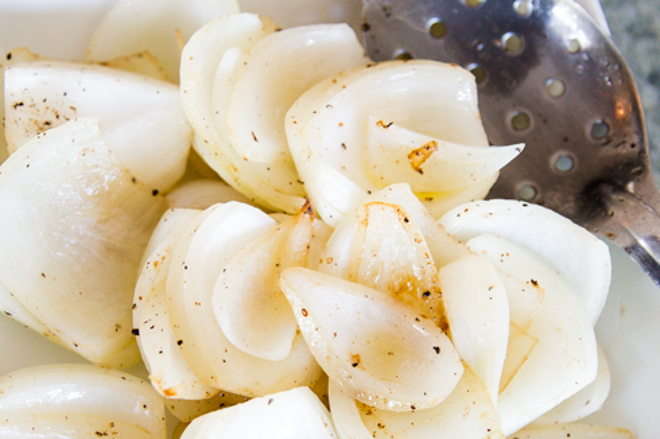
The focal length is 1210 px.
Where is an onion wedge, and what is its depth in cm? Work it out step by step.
Location: (69, 237)
Edge pixels: (39, 135), (104, 364)
Apparent span = sqrt((104 - 39)**2 + (364 - 135)**2) = 238 px
Real span ~ 6.5 cm
Distance = focal length * real span / apparent span = 1210 * 6.5 / 238 = 33.0 cm
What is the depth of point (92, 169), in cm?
33.2
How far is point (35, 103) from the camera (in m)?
0.34
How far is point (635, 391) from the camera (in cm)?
33.5
